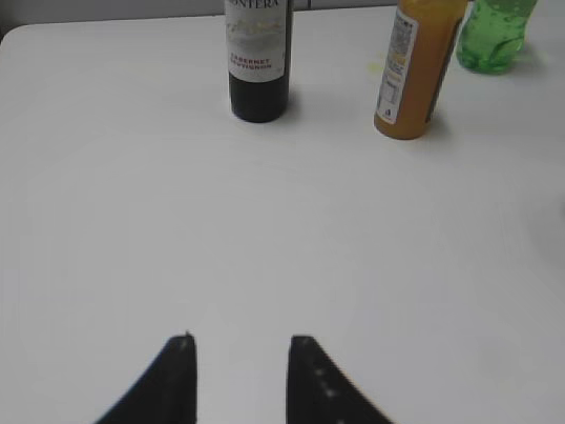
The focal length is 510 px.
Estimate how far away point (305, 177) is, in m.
0.474
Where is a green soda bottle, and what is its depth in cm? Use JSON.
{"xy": [494, 34], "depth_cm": 51.4}
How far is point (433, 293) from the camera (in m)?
0.385
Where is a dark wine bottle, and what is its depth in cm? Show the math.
Pixel: (257, 23)
Edges: (228, 61), (289, 61)
Size in pixels = 289 − 228 = 61 px
Real size ≈ 5.6 cm
Distance = focal length × real size ÷ size in pixels = 510 × 5.6 ÷ 61 = 46.8 cm
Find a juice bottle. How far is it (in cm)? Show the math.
Pixel: (425, 23)
Edges: (387, 58), (444, 72)
Size in pixels = √((444 − 387)² + (72 − 58)²) = 59 px
Real size ≈ 4.9 cm
Distance = focal length × real size ÷ size in pixels = 510 × 4.9 ÷ 59 = 42.4 cm
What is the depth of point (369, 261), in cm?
40.8
